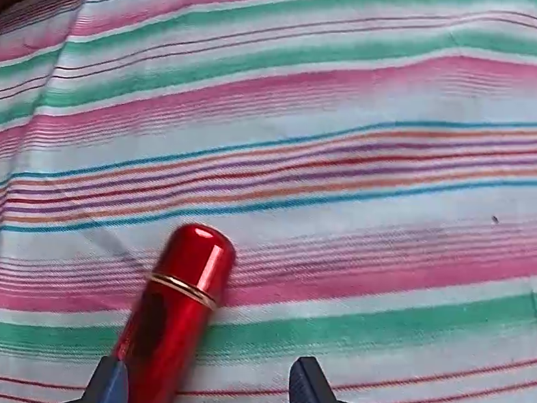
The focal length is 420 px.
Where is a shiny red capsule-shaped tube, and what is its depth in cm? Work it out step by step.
Pixel: (180, 321)
Opposite edges: (133, 307), (201, 339)
Span in the image = sqrt((201 - 133)^2 + (339 - 307)^2) = 75 px
True span ≈ 2.6 cm
Distance = focal length * true span / span in the image = 420 * 2.6 / 75 = 14.6 cm
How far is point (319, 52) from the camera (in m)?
0.187
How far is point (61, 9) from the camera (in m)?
0.267
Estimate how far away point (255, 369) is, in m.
0.141
